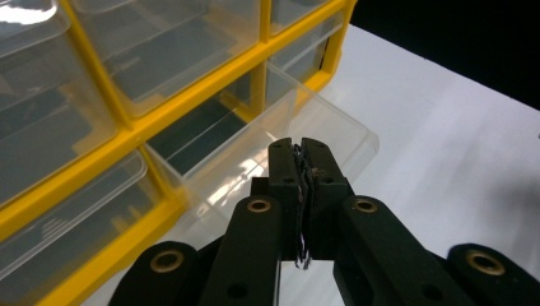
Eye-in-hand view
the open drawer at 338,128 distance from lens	8.5 inches.
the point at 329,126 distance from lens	8.7 inches.
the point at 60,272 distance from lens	7.4 inches.
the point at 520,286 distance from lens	2.0 inches.
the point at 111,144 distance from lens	6.1 inches.
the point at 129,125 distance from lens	6.2 inches.
